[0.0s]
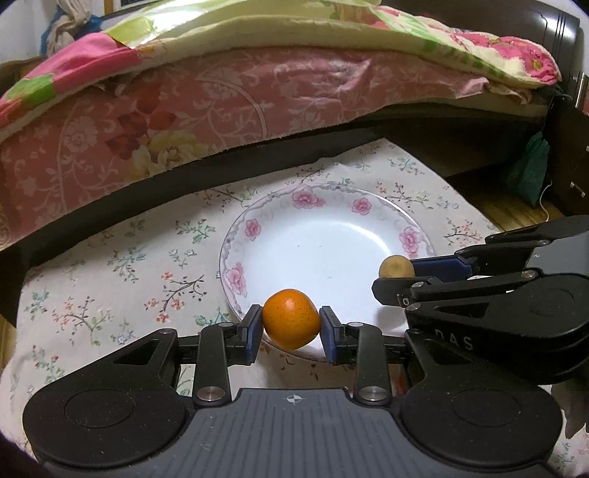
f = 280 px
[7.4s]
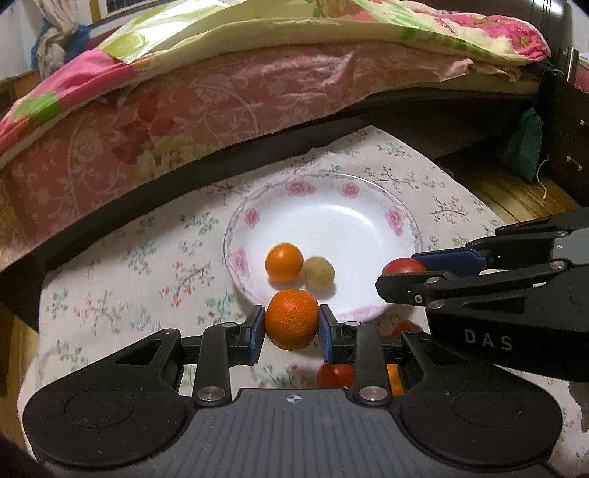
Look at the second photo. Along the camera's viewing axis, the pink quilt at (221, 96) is 28.1 centimeters out.
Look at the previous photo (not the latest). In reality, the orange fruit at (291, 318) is 3.0 centimeters wide.
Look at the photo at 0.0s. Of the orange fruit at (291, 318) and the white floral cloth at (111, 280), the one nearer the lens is the orange fruit.
